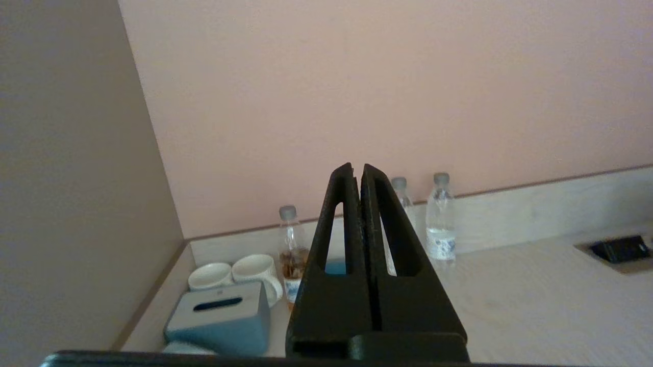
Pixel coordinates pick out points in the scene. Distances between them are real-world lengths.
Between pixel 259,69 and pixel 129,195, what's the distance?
12.7 inches

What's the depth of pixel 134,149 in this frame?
22.1 inches

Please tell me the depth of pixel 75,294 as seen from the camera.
15.3 inches

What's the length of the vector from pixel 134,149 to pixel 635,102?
43.4 inches

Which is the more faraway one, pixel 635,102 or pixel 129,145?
pixel 635,102

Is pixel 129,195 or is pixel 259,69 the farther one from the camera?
pixel 259,69

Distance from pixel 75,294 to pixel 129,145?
10.0 inches

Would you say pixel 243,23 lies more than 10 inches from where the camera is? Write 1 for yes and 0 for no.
1

